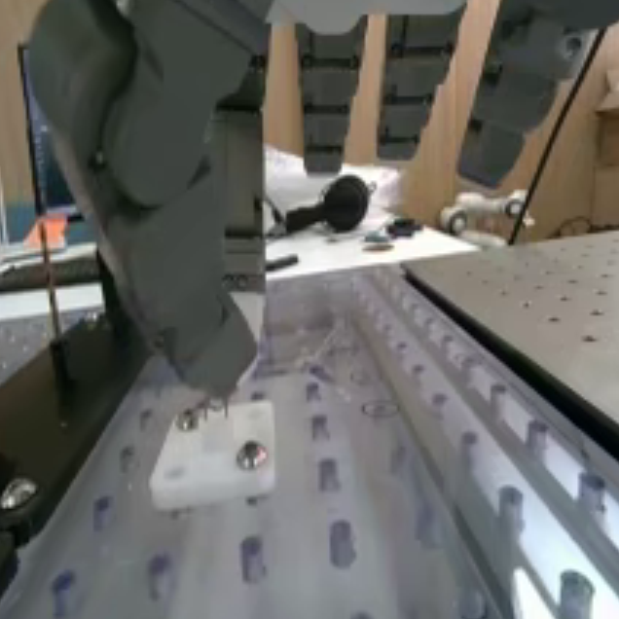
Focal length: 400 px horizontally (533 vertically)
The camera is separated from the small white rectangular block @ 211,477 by 128 mm.
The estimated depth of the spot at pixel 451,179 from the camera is 2635 mm.
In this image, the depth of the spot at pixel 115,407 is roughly 184 mm.
